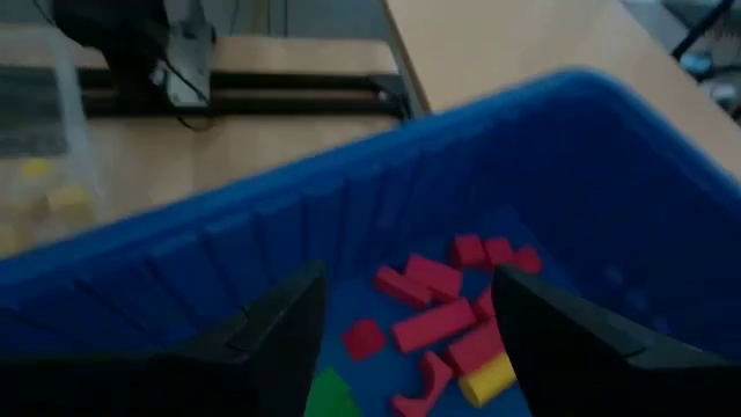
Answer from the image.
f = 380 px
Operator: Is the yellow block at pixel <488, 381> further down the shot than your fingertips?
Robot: yes
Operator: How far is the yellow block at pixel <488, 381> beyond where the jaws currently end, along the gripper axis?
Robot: 18.1 centimeters
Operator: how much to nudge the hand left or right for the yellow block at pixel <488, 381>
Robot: right by 9.8 centimeters
